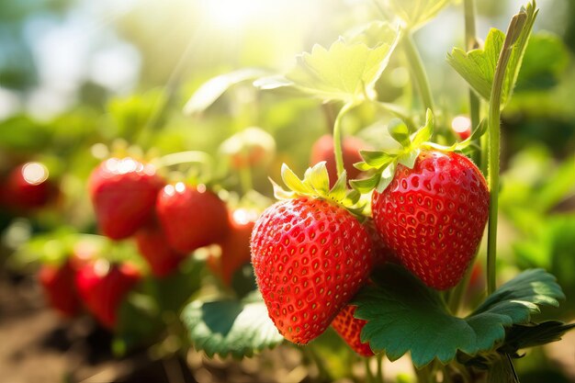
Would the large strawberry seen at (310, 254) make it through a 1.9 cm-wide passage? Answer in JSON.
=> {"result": false}
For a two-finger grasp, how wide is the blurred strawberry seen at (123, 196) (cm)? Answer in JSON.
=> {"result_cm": 3.7}
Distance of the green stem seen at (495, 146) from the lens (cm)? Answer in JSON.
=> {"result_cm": 23.4}
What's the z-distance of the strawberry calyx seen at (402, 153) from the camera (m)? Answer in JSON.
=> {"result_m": 0.246}
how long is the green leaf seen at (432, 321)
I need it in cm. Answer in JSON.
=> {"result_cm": 5.8}
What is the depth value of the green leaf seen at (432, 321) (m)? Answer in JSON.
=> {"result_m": 0.238}
